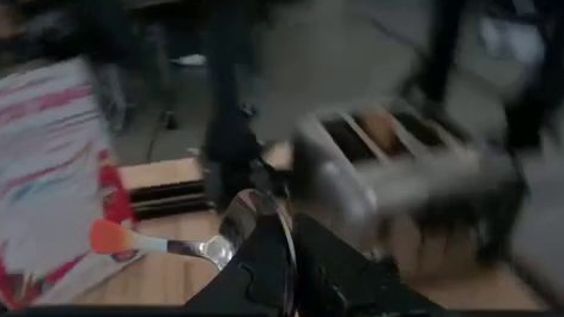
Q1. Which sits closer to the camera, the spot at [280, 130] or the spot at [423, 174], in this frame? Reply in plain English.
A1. Between the spot at [280, 130] and the spot at [423, 174], the one more in the foreground is the spot at [423, 174].

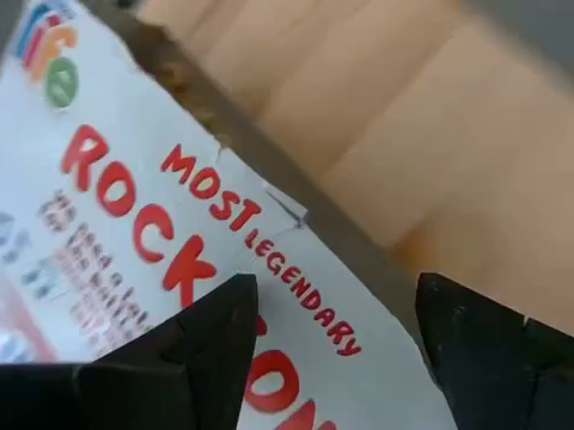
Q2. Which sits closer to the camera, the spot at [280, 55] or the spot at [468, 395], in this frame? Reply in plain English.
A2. Between the spot at [280, 55] and the spot at [468, 395], the one more in the foreground is the spot at [468, 395].

